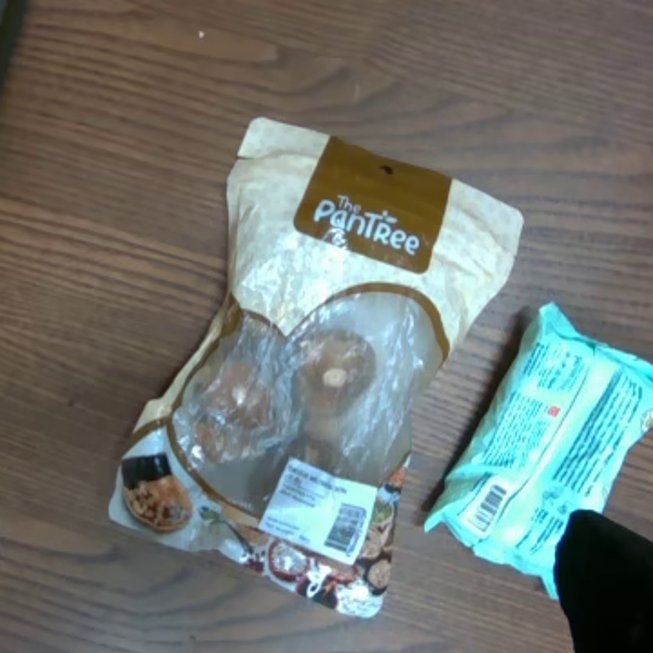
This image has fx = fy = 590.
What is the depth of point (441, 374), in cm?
31.3
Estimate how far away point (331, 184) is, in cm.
29.7
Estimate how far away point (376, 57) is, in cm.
32.3
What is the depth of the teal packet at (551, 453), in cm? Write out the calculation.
True size ≈ 12.0 cm
Opposite edges: (494, 561), (609, 347)
Apparent size = √((609 − 494)² + (561 − 347)²) = 243 px
Distance = focal length × true size ÷ apparent size = 590 × 12.0 ÷ 243 = 29.1 cm
